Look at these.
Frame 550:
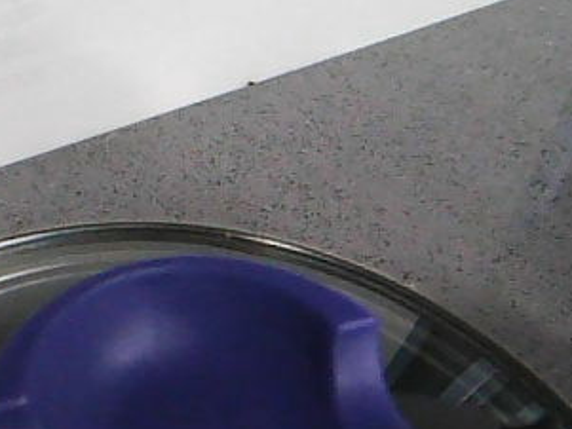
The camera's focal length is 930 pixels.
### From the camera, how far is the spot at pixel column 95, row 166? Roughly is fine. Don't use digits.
Four hundred twenty-seven millimetres

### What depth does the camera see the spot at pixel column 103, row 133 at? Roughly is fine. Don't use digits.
Four hundred forty-three millimetres

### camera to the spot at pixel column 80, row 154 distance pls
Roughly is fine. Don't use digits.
Four hundred thirty millimetres

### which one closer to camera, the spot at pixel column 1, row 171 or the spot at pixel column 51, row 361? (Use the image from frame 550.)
The spot at pixel column 51, row 361

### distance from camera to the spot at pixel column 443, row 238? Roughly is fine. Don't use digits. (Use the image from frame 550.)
Four hundred thirty-seven millimetres

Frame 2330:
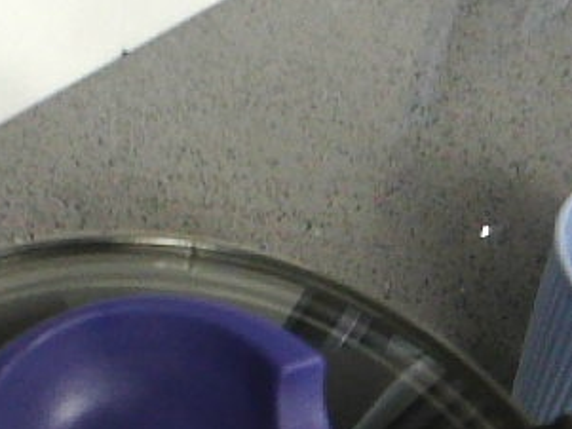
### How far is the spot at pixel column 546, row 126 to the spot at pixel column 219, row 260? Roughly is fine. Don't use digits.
Three hundred twenty-two millimetres

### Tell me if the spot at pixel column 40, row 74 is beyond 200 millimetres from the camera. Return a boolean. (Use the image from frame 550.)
True

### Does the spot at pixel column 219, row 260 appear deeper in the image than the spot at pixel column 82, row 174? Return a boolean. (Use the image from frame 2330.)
False

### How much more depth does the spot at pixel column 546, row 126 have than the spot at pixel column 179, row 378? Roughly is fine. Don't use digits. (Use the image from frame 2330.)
Three hundred fifty-three millimetres

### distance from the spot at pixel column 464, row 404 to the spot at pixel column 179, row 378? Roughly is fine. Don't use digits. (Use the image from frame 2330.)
Eighty millimetres

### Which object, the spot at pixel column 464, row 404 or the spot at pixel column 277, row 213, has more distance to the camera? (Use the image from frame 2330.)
The spot at pixel column 277, row 213

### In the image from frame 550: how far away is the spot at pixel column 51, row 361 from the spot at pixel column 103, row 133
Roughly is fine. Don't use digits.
Three hundred thirty-five millimetres

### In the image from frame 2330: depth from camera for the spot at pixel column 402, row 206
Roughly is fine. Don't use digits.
Four hundred thirty-six millimetres

